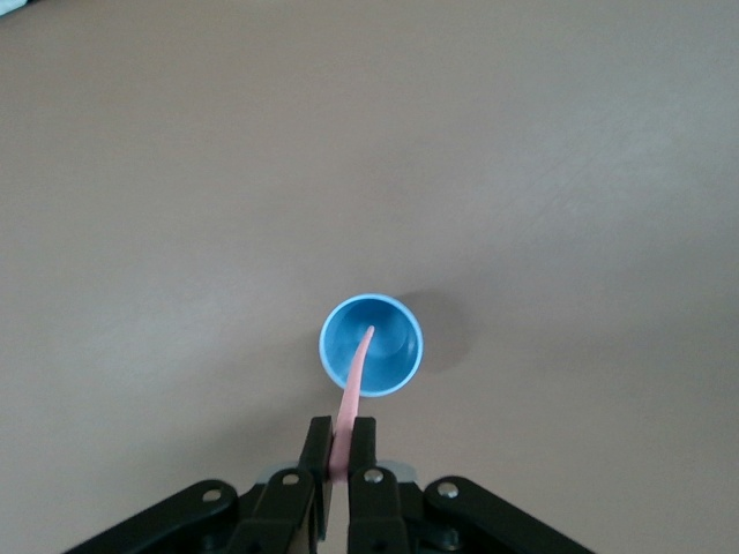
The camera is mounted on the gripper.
Using depth, how far is pixel x=60, y=428 from pixel x=125, y=203?
Answer:
roughly 25.7 cm
Check: pixel x=125, y=203 nearer than 22 cm to camera? Yes or no?
Answer:
no
Can you measure pixel x=494, y=216 to pixel x=364, y=456?
Answer:
roughly 35.4 cm
